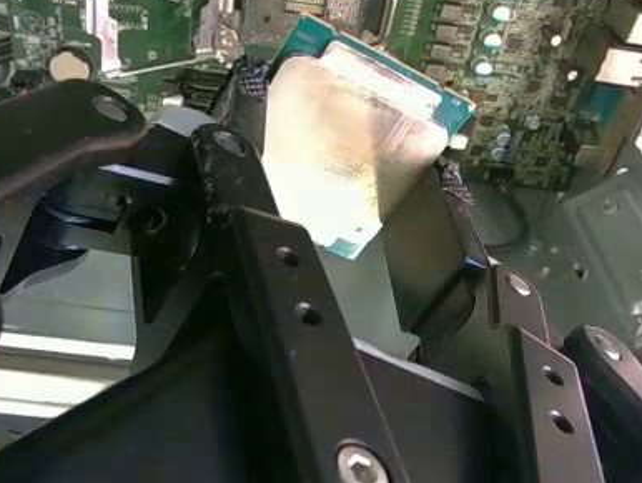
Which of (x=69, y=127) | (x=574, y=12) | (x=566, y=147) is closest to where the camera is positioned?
(x=69, y=127)

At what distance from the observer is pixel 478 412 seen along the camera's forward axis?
0.088m

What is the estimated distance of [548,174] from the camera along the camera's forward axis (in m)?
0.372

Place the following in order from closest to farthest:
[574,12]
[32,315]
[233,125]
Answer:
[233,125], [32,315], [574,12]

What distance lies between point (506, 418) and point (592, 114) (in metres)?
0.296

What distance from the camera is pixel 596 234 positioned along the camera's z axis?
0.998ft

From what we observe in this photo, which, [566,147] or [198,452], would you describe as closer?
[198,452]

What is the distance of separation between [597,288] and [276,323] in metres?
0.247

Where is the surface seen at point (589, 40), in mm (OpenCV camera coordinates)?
(129, -97, 315)

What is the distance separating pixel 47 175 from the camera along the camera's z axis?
0.085 metres

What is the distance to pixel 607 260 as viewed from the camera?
0.956 ft

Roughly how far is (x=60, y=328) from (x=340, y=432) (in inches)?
7.91

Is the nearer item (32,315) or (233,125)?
(233,125)

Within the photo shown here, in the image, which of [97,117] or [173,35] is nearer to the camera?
[97,117]

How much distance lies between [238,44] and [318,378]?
270 millimetres

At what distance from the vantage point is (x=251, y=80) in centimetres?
13.2

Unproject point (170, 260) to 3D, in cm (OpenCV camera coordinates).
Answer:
(-2.4, 0.3, 10.5)

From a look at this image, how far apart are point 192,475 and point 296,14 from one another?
0.902ft

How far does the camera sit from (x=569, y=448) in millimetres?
82

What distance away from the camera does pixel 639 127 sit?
0.314m

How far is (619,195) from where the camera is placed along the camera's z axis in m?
0.306

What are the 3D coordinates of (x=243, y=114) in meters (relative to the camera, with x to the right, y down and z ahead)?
(-0.015, -0.025, 0.126)
